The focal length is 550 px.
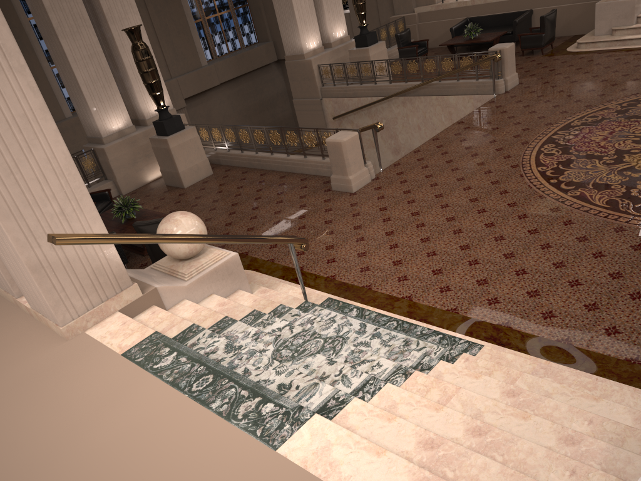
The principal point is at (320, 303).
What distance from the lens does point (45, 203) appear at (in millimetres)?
4227

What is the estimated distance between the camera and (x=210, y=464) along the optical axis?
3.05 metres

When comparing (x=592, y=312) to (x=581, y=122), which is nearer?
(x=592, y=312)

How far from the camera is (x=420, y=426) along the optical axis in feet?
10.8

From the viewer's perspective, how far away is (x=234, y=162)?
10918 mm

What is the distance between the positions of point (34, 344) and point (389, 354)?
2990 millimetres

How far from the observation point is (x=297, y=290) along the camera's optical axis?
605cm

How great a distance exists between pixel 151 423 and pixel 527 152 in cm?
698

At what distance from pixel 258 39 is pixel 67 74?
41.8 ft

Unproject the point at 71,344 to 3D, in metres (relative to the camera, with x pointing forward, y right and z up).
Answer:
(4.53, -2.05, -0.33)

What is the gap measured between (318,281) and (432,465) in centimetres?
376

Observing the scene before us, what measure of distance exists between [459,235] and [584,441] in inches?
151

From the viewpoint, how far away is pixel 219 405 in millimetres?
3453

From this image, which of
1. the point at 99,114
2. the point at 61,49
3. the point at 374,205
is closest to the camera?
the point at 374,205

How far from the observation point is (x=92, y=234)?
3.98 meters

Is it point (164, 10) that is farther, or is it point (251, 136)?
point (164, 10)

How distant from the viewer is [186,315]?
502cm

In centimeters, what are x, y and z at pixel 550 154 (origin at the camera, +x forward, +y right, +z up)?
(796, 332, 216)

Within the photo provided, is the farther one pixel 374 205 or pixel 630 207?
pixel 374 205

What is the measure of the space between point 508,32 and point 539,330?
11.7m

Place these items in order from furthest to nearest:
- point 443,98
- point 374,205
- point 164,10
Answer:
point 164,10 > point 443,98 > point 374,205

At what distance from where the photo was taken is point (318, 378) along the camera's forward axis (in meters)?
3.86

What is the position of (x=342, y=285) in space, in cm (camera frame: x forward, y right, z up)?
(623, 24, 21)
